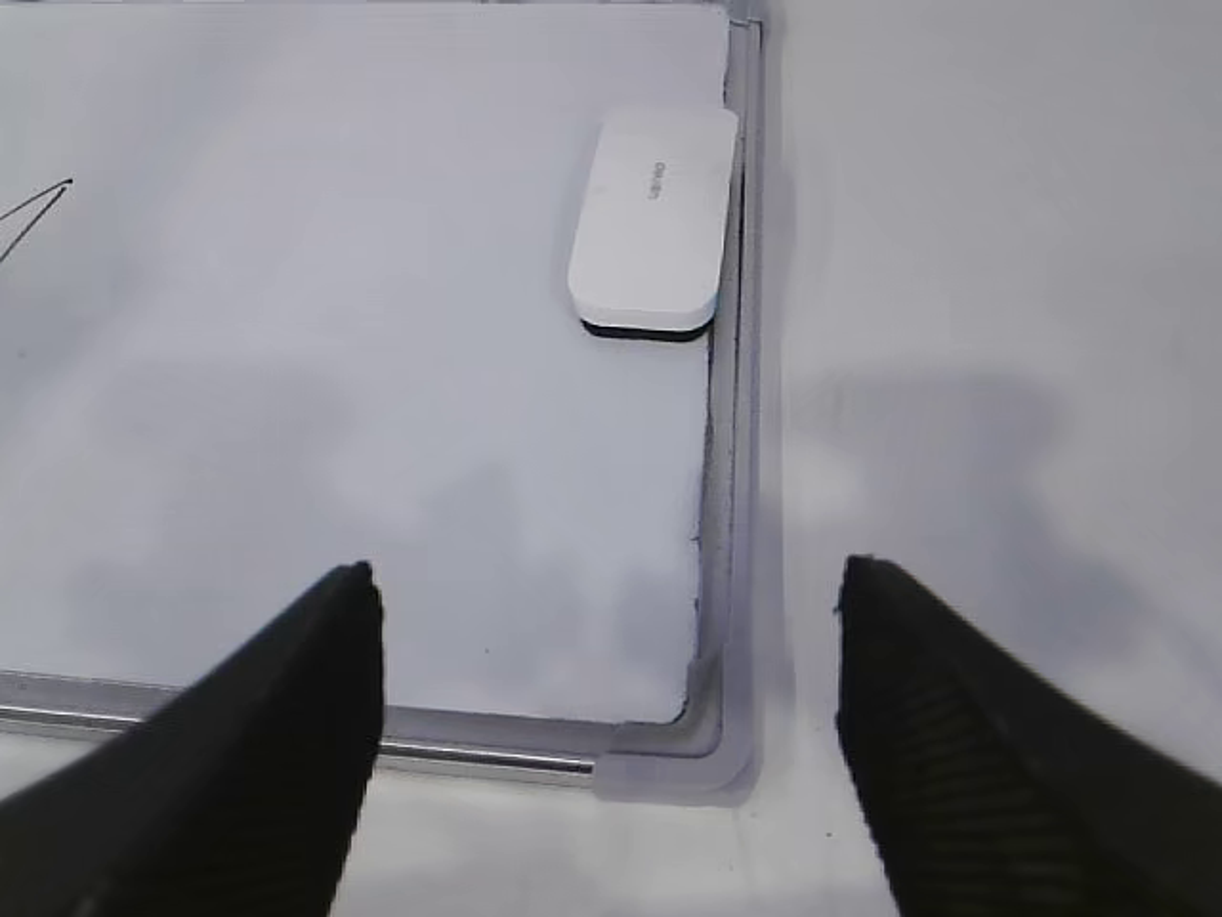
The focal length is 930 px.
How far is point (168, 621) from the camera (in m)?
0.33
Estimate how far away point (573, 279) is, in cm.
37.9
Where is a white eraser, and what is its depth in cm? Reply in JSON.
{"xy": [652, 228], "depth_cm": 39.0}
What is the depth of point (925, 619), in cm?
10.0
